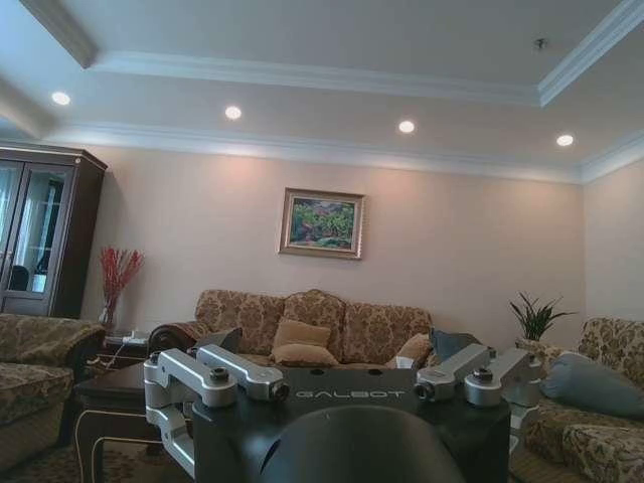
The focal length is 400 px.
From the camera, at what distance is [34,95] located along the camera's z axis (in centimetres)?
344.4

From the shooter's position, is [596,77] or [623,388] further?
[596,77]

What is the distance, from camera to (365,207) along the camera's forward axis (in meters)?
3.85

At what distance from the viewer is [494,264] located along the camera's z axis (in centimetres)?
378.5

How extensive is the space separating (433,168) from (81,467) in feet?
11.76

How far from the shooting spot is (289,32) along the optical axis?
2.58m

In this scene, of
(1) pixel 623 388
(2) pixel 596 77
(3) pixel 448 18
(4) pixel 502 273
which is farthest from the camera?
(4) pixel 502 273

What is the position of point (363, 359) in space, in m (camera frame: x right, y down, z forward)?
(0.375, 0.950, 3.233)

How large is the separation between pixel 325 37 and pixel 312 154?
141.1cm

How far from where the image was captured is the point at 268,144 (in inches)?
154.27

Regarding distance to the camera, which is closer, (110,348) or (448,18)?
(448,18)

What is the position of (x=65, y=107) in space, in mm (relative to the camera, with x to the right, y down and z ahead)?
(-2339, -1271, 3616)

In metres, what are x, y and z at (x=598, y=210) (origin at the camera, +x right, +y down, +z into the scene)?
(2.673, -0.317, 3.727)

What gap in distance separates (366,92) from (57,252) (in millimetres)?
2865

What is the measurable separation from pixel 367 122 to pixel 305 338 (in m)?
1.94

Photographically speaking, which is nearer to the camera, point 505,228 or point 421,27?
point 421,27

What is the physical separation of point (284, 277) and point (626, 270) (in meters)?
2.96

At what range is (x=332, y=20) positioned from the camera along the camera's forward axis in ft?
8.00

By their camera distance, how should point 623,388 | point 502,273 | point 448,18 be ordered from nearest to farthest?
point 623,388 < point 448,18 < point 502,273

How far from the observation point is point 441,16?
7.678 feet

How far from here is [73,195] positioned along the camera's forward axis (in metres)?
3.38

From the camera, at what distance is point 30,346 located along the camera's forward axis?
211.4 centimetres

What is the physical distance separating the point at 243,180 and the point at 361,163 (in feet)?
3.89
